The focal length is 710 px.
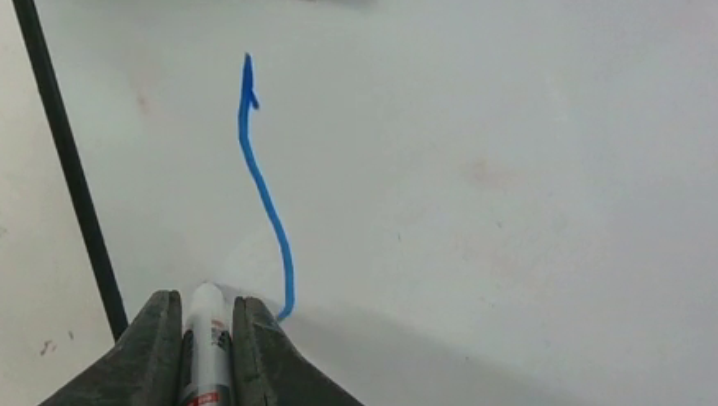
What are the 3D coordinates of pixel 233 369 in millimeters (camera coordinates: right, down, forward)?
(-20, 27, 113)

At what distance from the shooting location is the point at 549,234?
162mm

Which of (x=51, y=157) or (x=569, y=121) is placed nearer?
(x=569, y=121)

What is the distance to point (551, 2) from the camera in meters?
0.151

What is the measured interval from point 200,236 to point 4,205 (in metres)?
0.270

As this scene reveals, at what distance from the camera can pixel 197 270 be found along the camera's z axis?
180mm

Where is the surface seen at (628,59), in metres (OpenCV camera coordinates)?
(0.051, -0.028, 0.152)

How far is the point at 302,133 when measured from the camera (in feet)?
0.552

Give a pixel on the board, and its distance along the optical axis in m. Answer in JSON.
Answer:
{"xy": [599, 161], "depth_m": 0.158}

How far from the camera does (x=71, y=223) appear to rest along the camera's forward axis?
374 mm

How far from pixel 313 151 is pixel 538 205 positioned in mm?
50

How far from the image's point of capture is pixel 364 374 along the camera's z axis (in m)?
0.169

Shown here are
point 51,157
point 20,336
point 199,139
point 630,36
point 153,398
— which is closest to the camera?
point 153,398

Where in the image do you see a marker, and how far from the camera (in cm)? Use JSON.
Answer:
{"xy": [204, 398], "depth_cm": 10.5}

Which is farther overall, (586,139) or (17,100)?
(17,100)

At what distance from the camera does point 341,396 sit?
0.297 ft

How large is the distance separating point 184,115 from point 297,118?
29 mm

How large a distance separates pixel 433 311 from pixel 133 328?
2.92 inches

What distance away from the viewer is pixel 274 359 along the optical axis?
0.103 meters
